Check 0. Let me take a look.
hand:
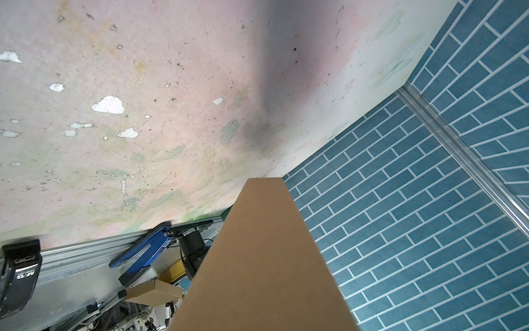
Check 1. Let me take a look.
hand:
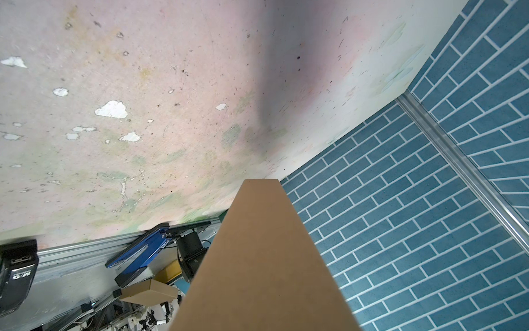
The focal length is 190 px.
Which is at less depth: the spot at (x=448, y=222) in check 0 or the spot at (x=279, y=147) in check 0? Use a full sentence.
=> Measured from the camera, the closer of the spot at (x=448, y=222) in check 0 and the spot at (x=279, y=147) in check 0 is the spot at (x=279, y=147) in check 0.
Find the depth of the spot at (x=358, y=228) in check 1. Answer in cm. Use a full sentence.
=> In camera coordinates, the spot at (x=358, y=228) in check 1 has a depth of 69.7 centimeters.
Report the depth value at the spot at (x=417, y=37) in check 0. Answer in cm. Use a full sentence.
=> Measured from the camera, the spot at (x=417, y=37) in check 0 is 41.0 centimeters away.
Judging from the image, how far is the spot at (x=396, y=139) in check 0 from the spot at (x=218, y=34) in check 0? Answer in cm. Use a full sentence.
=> A straight line from the spot at (x=396, y=139) in check 0 to the spot at (x=218, y=34) in check 0 would be 72.5 centimeters long.
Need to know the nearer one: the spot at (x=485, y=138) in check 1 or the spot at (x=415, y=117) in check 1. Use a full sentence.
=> Out of the spot at (x=485, y=138) in check 1 and the spot at (x=415, y=117) in check 1, closest to the camera is the spot at (x=485, y=138) in check 1.
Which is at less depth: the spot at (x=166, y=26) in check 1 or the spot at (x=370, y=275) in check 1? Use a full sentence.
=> In the comparison between the spot at (x=166, y=26) in check 1 and the spot at (x=370, y=275) in check 1, the closer to the camera is the spot at (x=166, y=26) in check 1.
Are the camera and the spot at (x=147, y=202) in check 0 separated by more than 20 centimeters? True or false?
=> true
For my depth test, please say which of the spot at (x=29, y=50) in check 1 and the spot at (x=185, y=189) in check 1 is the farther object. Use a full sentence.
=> Of the two, the spot at (x=29, y=50) in check 1 and the spot at (x=185, y=189) in check 1, the farther is the spot at (x=185, y=189) in check 1.
